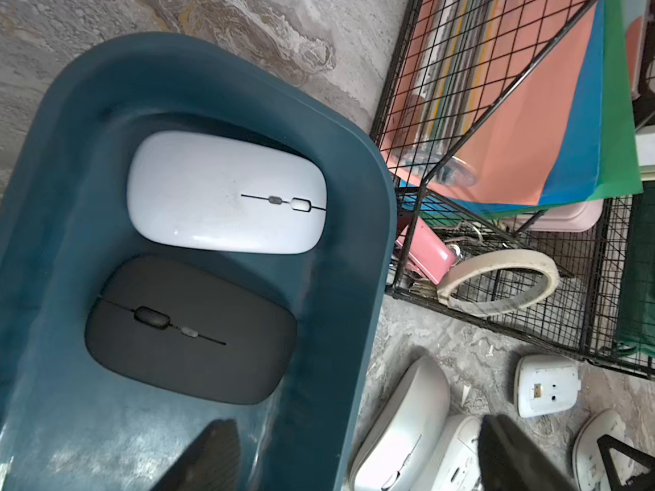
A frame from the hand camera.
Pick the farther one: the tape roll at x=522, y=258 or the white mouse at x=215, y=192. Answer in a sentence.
Seen from the camera, of the tape roll at x=522, y=258 and the white mouse at x=215, y=192 the further one is the tape roll.
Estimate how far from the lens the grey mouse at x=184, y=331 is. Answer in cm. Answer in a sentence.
Seen from the camera, the grey mouse at x=184, y=331 lies at a depth of 19.1 cm.
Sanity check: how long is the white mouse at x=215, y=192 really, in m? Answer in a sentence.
The true length of the white mouse at x=215, y=192, not its pixel size, is 0.106 m.
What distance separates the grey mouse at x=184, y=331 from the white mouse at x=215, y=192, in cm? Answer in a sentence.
The white mouse at x=215, y=192 lies at a distance from the grey mouse at x=184, y=331 of about 6.7 cm.
